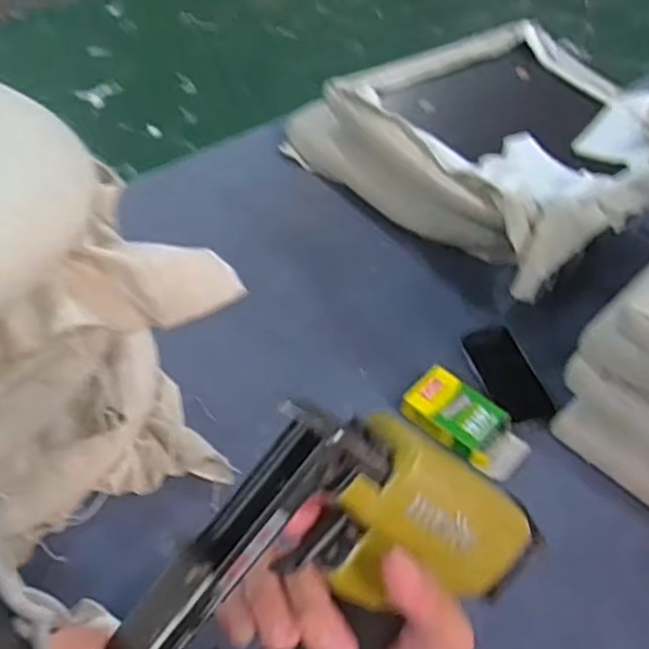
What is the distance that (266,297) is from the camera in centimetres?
100.9

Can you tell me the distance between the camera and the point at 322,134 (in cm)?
119.5

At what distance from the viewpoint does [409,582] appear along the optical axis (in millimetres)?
258

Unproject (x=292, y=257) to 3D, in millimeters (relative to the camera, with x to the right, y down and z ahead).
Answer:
(-49, -101, 1050)

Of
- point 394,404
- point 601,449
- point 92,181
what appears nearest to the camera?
point 92,181

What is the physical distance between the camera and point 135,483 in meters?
0.824

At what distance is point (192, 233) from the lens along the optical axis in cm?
109.4

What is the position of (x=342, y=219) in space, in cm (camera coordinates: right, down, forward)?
(2.8, -16.9, 112.1)

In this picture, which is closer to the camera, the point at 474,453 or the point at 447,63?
the point at 474,453

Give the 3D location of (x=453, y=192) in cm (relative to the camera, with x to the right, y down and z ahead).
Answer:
(18.8, -19.2, 102.0)

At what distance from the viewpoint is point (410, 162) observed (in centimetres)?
107.5

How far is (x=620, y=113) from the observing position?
112.5cm

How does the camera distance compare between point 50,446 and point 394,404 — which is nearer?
point 50,446

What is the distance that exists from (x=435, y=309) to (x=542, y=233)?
0.177 metres

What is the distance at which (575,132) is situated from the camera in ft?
3.613

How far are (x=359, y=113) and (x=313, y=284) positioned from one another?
0.989ft

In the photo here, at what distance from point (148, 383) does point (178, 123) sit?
78.25 inches

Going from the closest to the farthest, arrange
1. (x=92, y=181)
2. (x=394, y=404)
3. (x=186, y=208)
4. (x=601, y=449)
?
(x=92, y=181) → (x=601, y=449) → (x=394, y=404) → (x=186, y=208)

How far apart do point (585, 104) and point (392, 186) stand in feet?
1.176

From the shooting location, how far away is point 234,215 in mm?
1121

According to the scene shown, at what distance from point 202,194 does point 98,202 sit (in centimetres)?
53.5

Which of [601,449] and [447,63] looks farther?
[447,63]

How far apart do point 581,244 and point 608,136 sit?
27.3 cm
